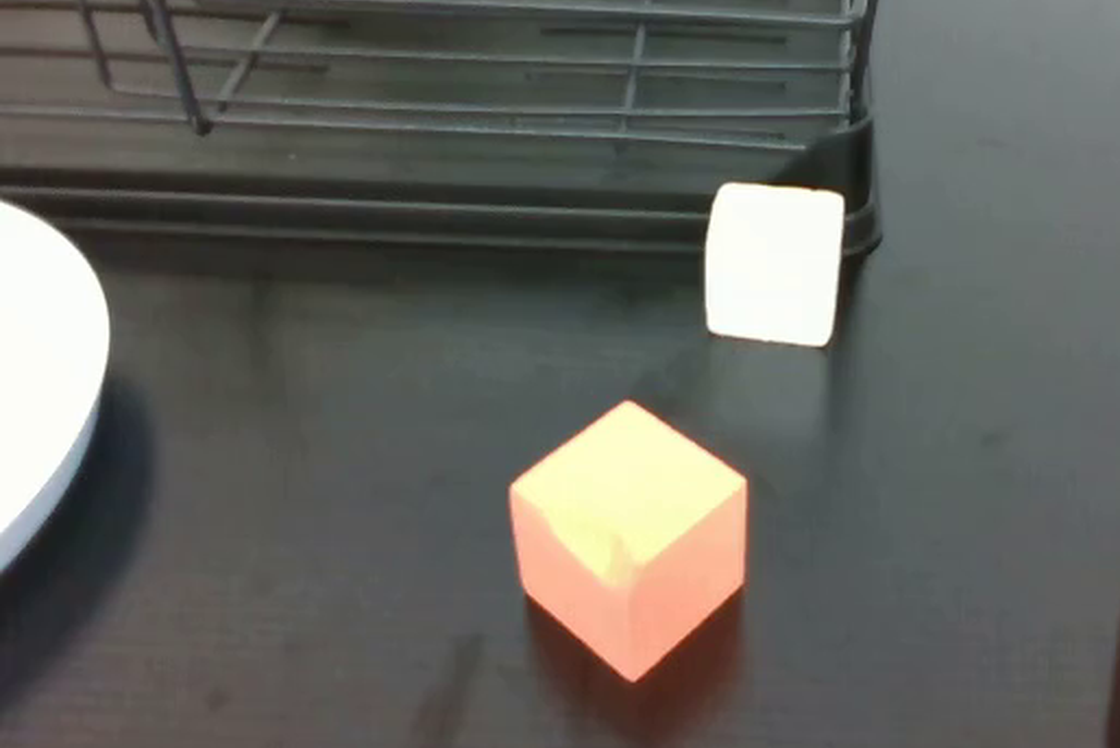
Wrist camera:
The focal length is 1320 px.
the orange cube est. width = 0.054 m.
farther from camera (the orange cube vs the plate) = The plate.
